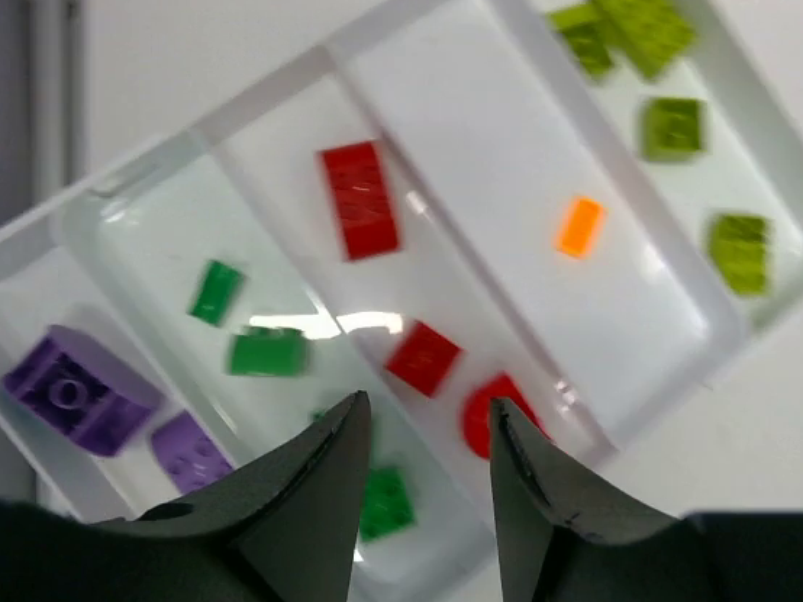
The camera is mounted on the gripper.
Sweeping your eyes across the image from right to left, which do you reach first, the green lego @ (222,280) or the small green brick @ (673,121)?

the small green brick

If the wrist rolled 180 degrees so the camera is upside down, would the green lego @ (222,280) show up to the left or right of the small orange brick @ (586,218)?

right

